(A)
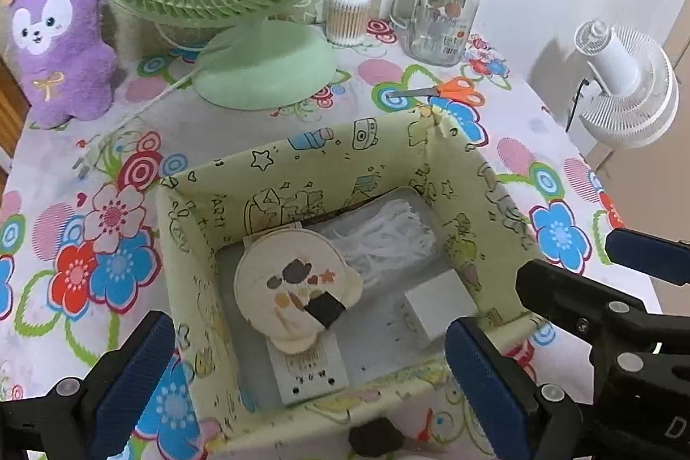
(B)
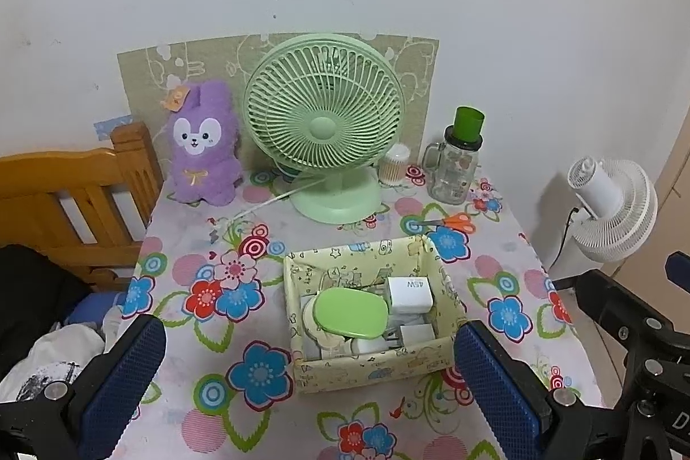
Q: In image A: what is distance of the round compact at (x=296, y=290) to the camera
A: 21.5 cm.
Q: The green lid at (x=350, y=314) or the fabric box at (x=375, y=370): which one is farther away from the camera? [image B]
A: The green lid.
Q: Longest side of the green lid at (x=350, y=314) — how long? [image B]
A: 9.6 cm.
